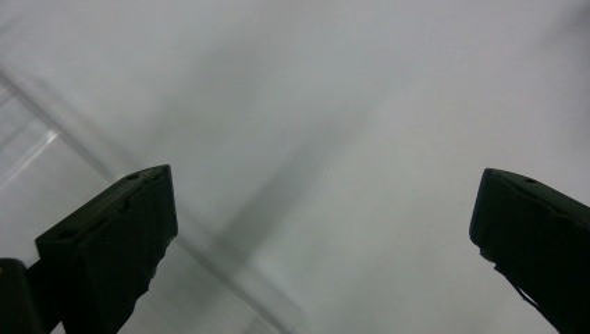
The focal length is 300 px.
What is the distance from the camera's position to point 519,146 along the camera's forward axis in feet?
0.760

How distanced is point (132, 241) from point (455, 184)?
21.8cm

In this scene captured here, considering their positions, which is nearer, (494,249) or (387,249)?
(494,249)

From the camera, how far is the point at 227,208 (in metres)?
0.202

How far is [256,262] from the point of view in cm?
19.9

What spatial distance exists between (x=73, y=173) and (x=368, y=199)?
197 millimetres

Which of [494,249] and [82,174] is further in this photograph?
[82,174]

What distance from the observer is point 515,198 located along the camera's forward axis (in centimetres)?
7.1

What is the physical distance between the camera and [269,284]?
19.8 centimetres

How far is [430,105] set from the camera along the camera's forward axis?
22.8cm

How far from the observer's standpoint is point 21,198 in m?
0.189

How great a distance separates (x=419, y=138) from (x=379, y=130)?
31mm

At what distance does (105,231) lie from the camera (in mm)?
62

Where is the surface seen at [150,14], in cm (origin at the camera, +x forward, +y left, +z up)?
(21.4, 10.3, 10.9)

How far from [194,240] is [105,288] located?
14.0 centimetres

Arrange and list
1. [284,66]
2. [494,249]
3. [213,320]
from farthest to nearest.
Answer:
[284,66], [213,320], [494,249]

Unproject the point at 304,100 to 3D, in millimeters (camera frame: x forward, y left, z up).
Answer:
(218, -6, 48)

